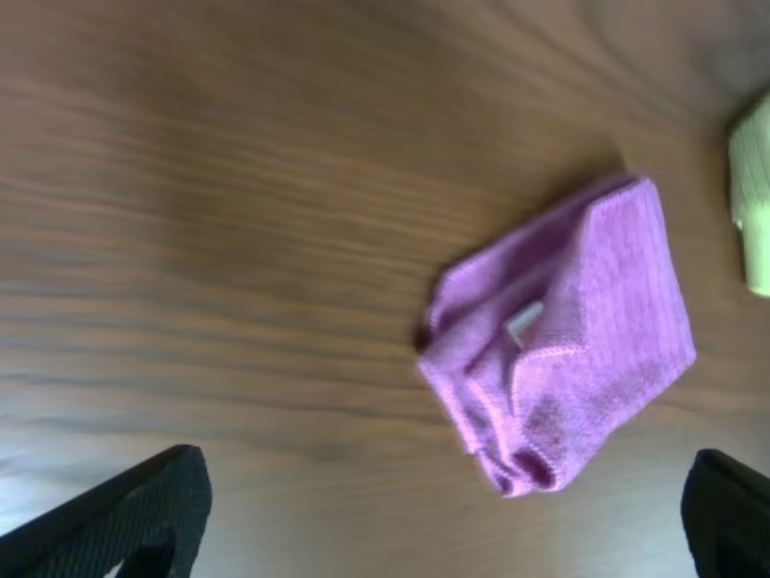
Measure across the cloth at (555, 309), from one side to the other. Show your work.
Physical size ~ 12.1 cm
Opposite edges: (511, 234), (621, 423)
Size in the image = sqrt((621 - 511)**2 + (423 - 234)**2) = 219 px
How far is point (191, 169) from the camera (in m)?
0.20
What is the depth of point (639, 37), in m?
0.32
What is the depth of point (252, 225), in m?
0.21
